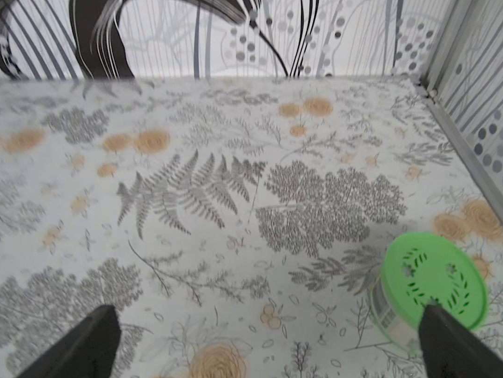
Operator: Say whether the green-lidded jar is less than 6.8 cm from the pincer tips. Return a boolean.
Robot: false
